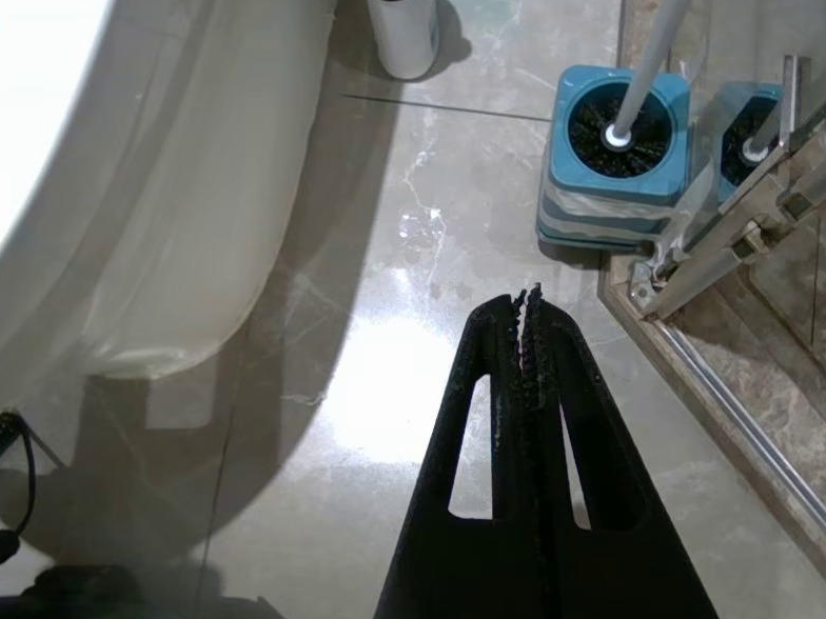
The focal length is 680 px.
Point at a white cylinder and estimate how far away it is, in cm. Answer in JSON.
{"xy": [399, 20], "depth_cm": 60.3}
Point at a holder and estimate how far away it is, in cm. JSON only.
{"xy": [612, 172], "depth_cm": 51.2}
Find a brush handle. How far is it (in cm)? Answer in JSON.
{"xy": [653, 45], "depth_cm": 40.1}
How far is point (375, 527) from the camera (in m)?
0.634
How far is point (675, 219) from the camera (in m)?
0.527
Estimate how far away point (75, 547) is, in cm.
64.2
